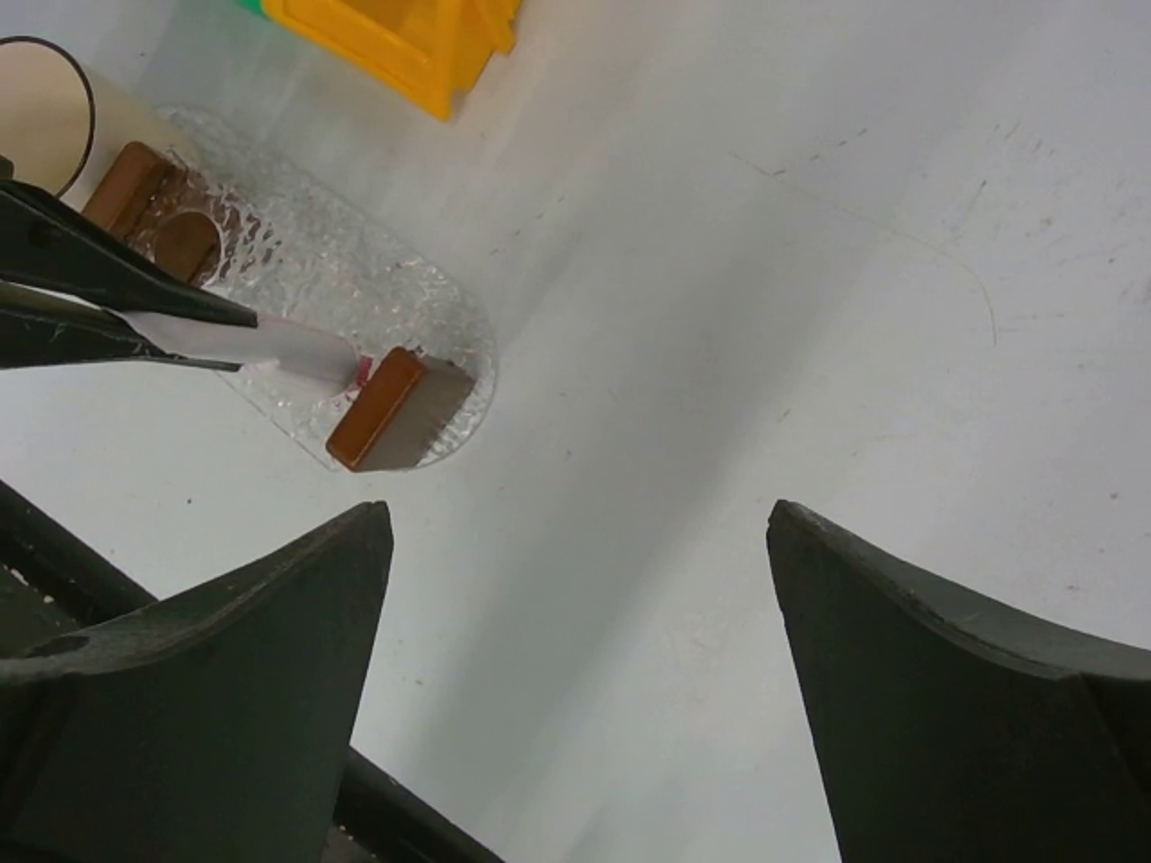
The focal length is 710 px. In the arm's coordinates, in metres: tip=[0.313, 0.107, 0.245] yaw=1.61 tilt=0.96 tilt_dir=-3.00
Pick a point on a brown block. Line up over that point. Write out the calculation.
Brown block: pixel (414, 394)
Where the gripper would land: (647, 493)
Error right in the picture ≈ -0.100 m
Error up in the picture ≈ 0.046 m
Picture right, in the arm's axes = (cos(yaw), sin(yaw)) = (cos(1.61), sin(1.61)) = (-0.039, 0.999)
Picture up, in the arm's axes = (-sin(yaw), cos(yaw)) = (-0.999, -0.039)
Move = error right × picture right + error up × picture up = -0.100 × (-0.039, 0.999) + 0.046 × (-0.999, -0.039) = (-0.042, -0.102) m
New position = tip + move = (0.313, 0.107) + (-0.042, -0.102) = (0.271, 0.005) m
Distance to move = √((-0.042)² + (-0.102)²) = 0.110 m
Already lined up (within 0.02 m)? 0.110 ≥ 0.02, so no
